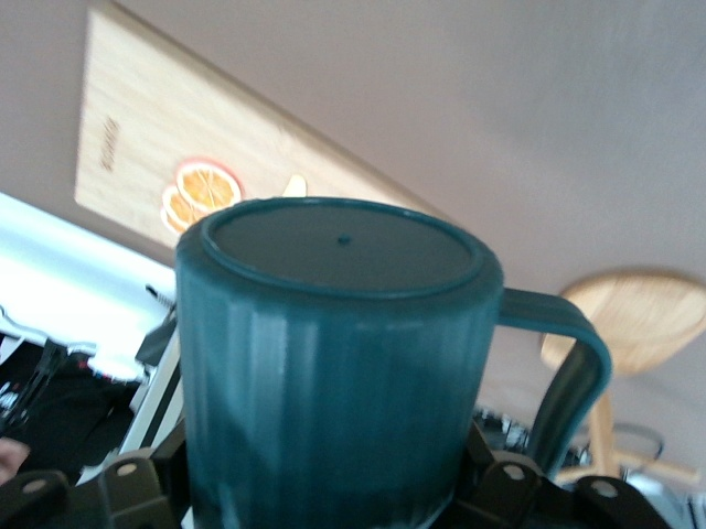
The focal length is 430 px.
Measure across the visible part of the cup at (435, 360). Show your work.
Actual span ≈ 10.8 cm
Opposite edges: (181, 365), (609, 358)
Apparent span = √((609 - 181)² + (365 - 358)²) = 428 px
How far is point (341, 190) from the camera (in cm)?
35.4
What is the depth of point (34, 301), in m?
0.772
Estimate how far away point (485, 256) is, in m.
0.102
